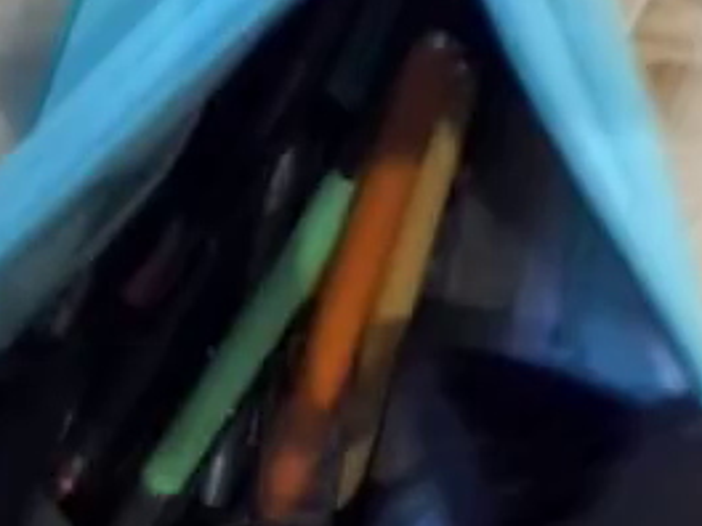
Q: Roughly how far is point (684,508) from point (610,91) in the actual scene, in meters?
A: Roughly 0.081 meters.
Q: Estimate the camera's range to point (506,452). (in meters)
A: Roughly 0.154 meters.
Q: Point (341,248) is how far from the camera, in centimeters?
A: Roughly 22.4 centimeters.
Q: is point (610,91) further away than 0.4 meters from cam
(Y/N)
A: N.
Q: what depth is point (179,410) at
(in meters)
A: Roughly 0.228 meters.
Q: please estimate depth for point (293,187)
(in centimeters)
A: Roughly 22.6 centimeters.
